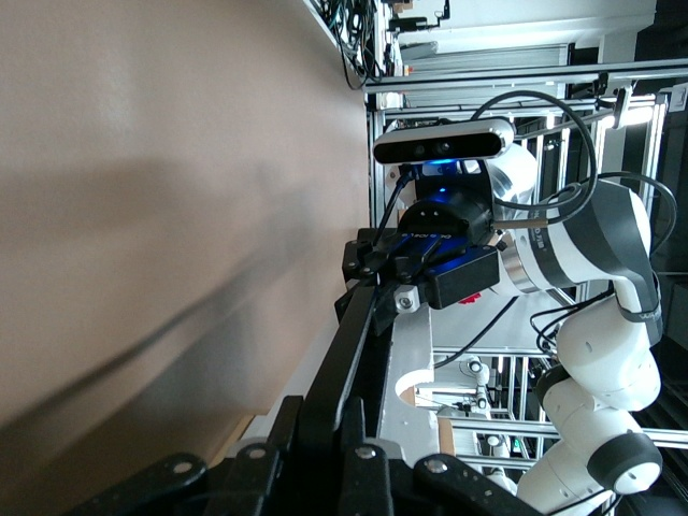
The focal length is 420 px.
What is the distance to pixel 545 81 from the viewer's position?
1267mm

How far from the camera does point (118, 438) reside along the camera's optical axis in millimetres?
251

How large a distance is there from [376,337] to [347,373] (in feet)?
0.304

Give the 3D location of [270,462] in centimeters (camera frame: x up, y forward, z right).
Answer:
(-5.5, 11.3, -2.1)

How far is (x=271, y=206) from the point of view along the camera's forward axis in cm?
50.6

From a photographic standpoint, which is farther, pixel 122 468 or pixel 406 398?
pixel 122 468

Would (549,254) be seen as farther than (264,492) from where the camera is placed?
Yes

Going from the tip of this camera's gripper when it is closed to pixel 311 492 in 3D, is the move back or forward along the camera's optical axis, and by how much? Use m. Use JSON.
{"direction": "back", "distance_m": 0.038}

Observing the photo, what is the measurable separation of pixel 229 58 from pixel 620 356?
533mm

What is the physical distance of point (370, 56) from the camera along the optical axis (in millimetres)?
1324

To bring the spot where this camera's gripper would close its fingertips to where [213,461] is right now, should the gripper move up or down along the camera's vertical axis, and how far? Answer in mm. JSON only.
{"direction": "down", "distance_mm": 115}

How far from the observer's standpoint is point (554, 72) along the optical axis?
4.060 feet

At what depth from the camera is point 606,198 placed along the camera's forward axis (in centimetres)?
41.0

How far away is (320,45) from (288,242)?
0.403m

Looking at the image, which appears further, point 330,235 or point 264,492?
point 330,235

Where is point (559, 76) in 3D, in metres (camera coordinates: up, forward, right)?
(0.558, 1.240, 0.637)

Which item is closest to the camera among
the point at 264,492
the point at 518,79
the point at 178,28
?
the point at 264,492

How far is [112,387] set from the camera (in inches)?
9.66

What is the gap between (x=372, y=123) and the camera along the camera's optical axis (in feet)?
6.114

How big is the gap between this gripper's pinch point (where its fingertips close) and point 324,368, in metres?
0.023

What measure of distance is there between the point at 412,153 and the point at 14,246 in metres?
0.255

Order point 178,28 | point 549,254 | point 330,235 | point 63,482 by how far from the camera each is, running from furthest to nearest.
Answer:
point 330,235, point 549,254, point 178,28, point 63,482

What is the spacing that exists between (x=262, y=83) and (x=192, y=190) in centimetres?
20.8

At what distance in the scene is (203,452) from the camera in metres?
0.351

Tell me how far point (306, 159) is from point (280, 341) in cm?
29.1

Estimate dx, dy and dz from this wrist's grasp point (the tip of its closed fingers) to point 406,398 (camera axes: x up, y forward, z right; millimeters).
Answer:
(-8, 50, 41)

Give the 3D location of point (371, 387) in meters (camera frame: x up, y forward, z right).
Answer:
(-0.060, 0.202, 0.012)
